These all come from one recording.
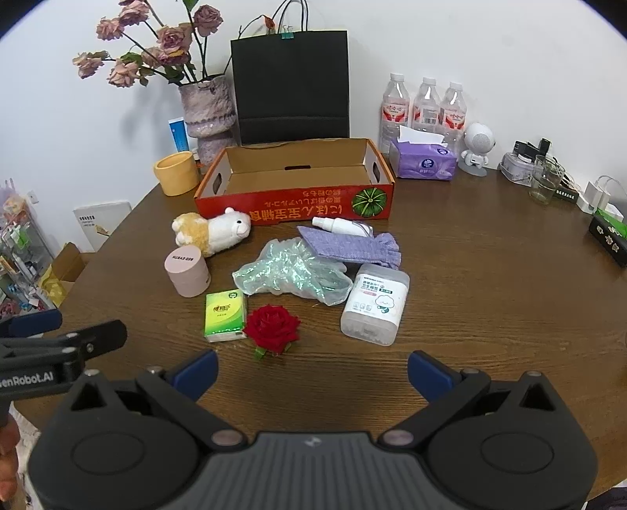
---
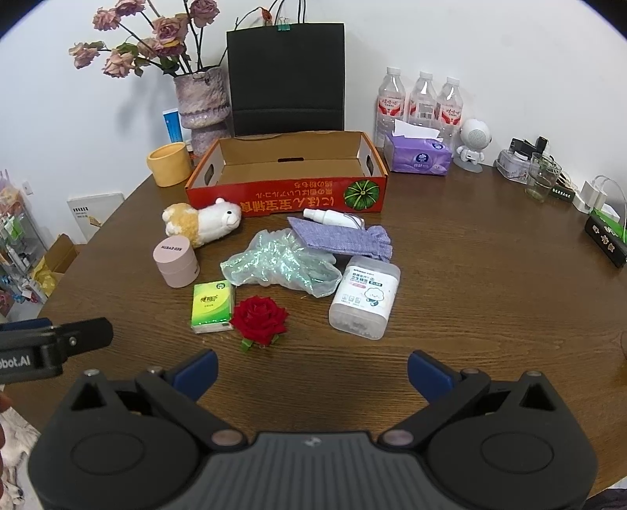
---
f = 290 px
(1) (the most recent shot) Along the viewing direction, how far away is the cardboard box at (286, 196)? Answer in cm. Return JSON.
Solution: {"answer_cm": 45.2}
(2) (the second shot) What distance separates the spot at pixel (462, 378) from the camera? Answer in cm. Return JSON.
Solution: {"answer_cm": 8.5}
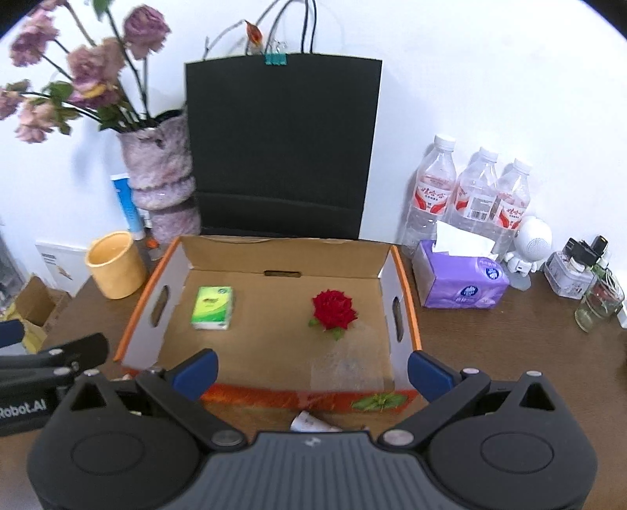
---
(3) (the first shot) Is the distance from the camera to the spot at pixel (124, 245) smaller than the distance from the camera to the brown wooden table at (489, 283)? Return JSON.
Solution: {"answer": false}
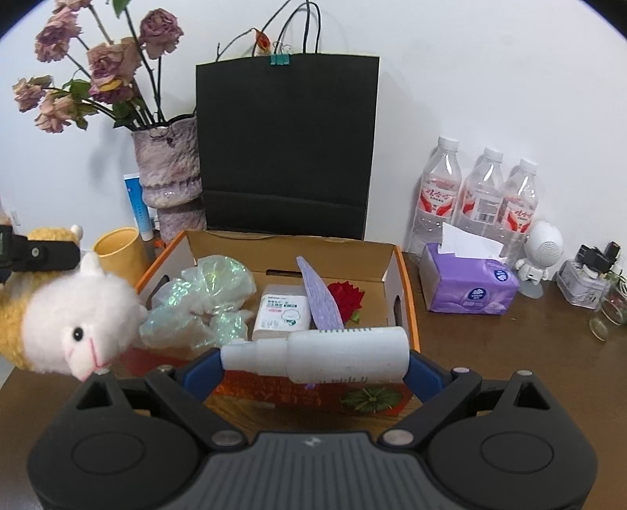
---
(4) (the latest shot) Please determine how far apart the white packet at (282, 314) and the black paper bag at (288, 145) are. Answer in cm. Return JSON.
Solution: {"answer_cm": 21.4}
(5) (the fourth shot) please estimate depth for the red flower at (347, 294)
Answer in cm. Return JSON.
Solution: {"answer_cm": 37.4}
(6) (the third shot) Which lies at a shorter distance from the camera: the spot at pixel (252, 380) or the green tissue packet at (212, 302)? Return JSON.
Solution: {"answer": "spot at pixel (252, 380)"}
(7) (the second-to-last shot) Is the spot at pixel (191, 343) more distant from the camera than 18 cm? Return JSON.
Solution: {"answer": true}
